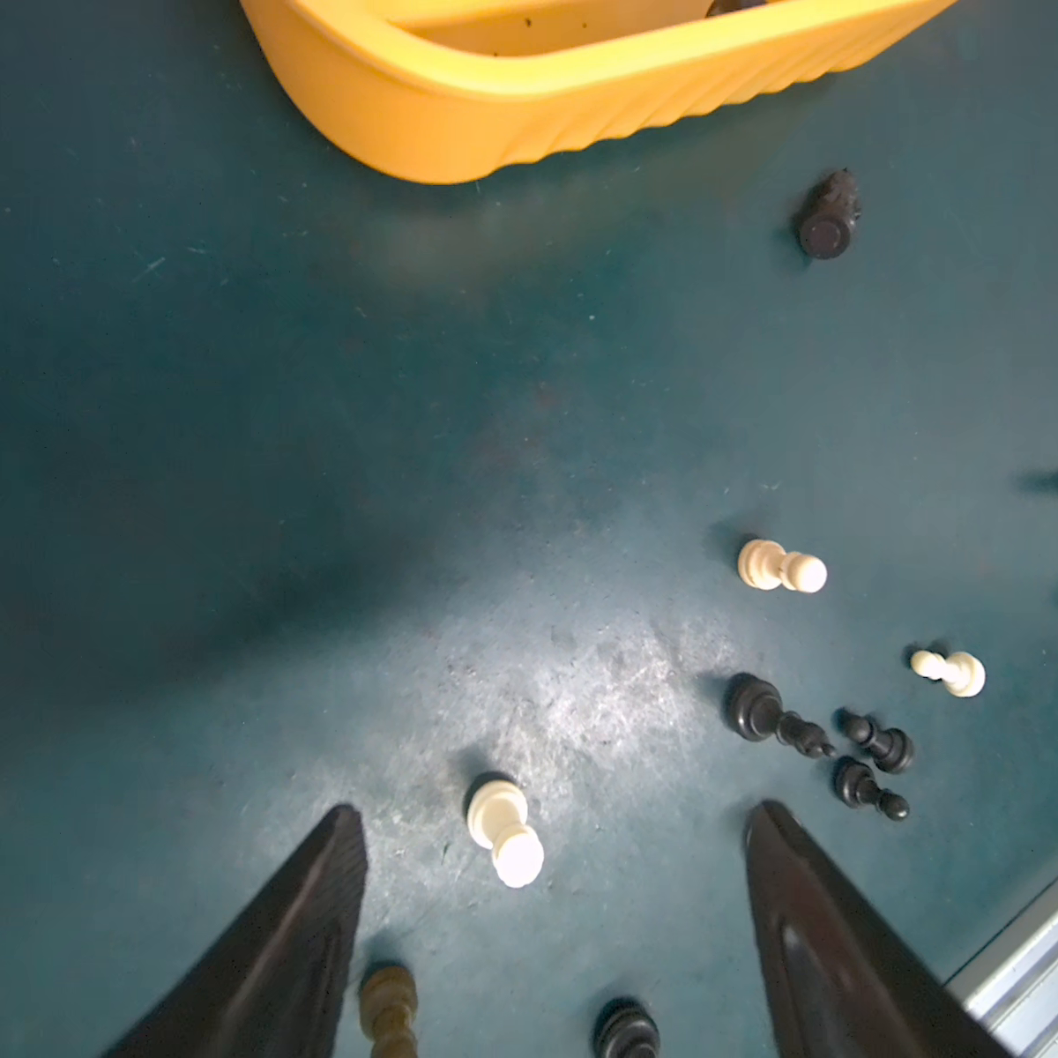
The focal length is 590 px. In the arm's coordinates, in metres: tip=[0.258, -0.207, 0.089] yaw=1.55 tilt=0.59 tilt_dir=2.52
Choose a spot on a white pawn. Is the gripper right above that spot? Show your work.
White pawn: pixel (499, 828)
Going straight down, the gripper lands at: (456, 709)
Gap right in the image ≈ 0.009 m
Gap up in the image ≈ -0.027 m
Image right, in the arm's axes = (cos(yaw), sin(yaw)) = (cos(1.55), sin(1.55)) = (0.021, 1.000)
Image up, in the arm's axes = (-sin(yaw), cos(yaw)) = (-1.000, 0.021)
Move = gap right × image right + gap up × image up = 0.009 × (0.021, 1.000) + (-0.027) × (-1.000, 0.021) = (0.027, 0.008) m
Goal = tip + move = (0.258, -0.207) + (0.027, 0.008) = (0.285, -0.199) m
Length of the move = √(0.027² + 0.008²) = 0.028 m
Lined up (within 0.02 m)? 0.028 ≥ 0.02, so no
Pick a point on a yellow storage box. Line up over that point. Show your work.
Yellow storage box: pixel (451, 90)
Going straight down, the gripper lands at: (456, 709)
Gap right in the image ≈ -0.013 m
Gap up in the image ≈ 0.121 m
Image right, in the arm's axes = (cos(yaw), sin(yaw)) = (cos(1.55), sin(1.55)) = (0.021, 1.000)
Image up, in the arm's axes = (-sin(yaw), cos(yaw)) = (-1.000, 0.021)
Move = gap right × image right + gap up × image up = -0.013 × (0.021, 1.000) + 0.121 × (-1.000, 0.021) = (-0.121, -0.010) m
Goal = tip + move = (0.258, -0.207) + (-0.121, -0.010) = (0.137, -0.217) m
Length of the move = √((-0.121)² + (-0.010)²) = 0.121 m
Already lined up (within 0.02 m)? 0.121 ≥ 0.02, so no
